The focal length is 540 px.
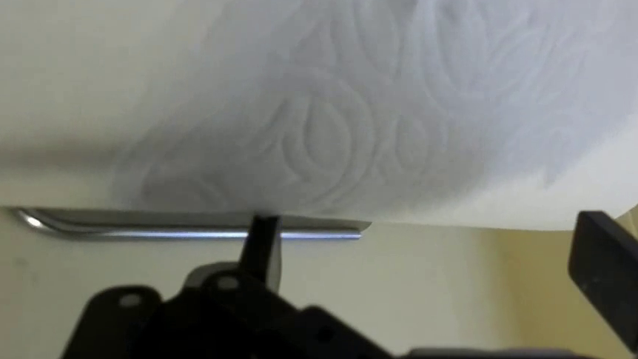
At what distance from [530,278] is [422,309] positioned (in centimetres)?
10.3

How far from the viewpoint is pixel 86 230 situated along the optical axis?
7.27 inches

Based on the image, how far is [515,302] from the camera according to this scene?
347 mm

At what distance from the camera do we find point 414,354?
9.9 cm

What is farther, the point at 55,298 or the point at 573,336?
the point at 573,336

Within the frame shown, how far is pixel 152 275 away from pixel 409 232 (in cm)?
15.1

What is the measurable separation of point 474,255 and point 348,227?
10.9cm

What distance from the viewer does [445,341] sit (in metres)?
0.292

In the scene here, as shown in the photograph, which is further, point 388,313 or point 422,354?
point 388,313

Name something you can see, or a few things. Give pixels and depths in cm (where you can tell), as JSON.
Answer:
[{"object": "metal bar", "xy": [178, 235], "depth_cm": 20.7}, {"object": "white paper towels", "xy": [377, 50]}]

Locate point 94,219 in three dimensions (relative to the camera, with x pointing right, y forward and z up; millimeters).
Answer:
(-77, 188, -14)

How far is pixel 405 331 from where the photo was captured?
27.6 cm

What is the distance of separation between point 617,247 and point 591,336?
21.9cm

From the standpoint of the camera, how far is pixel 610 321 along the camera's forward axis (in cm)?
13.8

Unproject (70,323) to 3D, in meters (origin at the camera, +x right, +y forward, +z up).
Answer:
(-0.080, 0.176, -0.046)

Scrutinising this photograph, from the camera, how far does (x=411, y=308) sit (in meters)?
0.283

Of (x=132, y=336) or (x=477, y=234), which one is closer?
(x=132, y=336)

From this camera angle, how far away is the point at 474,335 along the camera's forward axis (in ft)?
1.016
